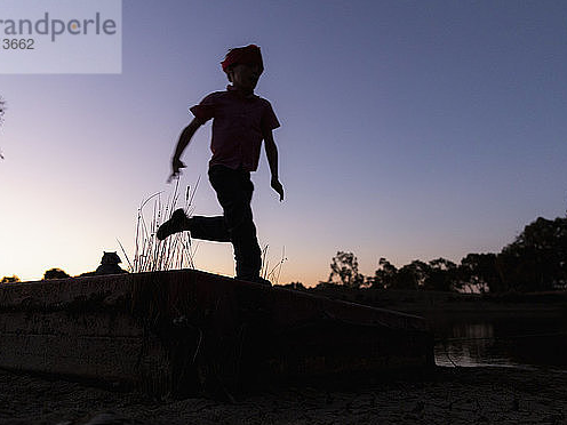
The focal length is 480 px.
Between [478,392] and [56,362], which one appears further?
[478,392]

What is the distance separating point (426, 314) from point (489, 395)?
21031mm

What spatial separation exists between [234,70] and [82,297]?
2.01 metres

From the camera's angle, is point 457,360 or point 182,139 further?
point 457,360

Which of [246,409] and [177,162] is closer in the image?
[246,409]

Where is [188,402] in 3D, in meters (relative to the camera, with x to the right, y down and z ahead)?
(-0.40, 0.80, 2.02)

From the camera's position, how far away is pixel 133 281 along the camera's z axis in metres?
2.21

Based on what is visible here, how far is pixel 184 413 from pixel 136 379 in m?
0.44

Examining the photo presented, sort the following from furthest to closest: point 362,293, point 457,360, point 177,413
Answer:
point 362,293 > point 457,360 > point 177,413

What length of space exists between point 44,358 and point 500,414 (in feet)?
7.79

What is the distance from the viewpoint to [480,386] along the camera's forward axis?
3.40m

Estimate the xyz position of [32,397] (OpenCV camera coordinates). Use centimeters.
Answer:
(-116, 85, 224)

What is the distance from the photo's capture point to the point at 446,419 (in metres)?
2.23

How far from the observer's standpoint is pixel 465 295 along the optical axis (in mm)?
33539

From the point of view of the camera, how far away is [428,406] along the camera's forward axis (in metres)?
2.52

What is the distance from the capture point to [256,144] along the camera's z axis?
3.52 metres

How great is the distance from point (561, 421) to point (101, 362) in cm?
221

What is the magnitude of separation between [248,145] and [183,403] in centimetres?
193

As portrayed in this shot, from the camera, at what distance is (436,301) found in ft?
95.9

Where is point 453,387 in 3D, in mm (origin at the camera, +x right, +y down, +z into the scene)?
(1171, 1209, 3285)

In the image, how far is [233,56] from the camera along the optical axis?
3550 millimetres

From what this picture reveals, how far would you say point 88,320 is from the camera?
2.37 meters

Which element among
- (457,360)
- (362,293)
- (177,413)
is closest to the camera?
(177,413)
